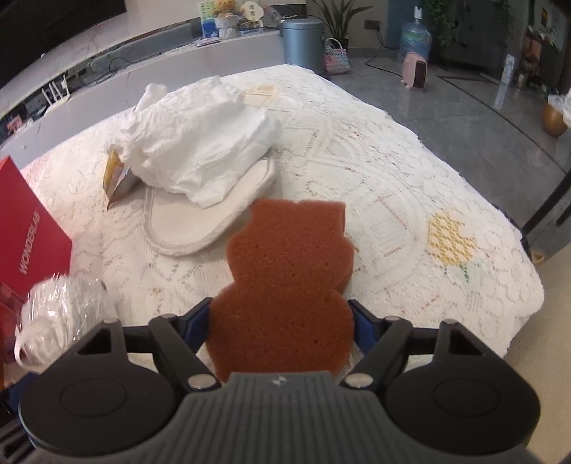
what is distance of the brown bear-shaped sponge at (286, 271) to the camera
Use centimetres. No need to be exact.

12 centimetres

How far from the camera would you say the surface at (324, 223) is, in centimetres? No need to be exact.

13 centimetres

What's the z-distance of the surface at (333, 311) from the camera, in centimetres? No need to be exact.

11 centimetres

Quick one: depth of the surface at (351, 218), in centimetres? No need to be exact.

20 centimetres

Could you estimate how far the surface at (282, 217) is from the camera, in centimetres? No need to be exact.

14 centimetres

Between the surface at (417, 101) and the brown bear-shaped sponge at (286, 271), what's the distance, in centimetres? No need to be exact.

156 centimetres

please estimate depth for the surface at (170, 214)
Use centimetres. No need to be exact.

21 centimetres

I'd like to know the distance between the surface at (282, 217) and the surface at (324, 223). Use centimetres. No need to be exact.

2 centimetres

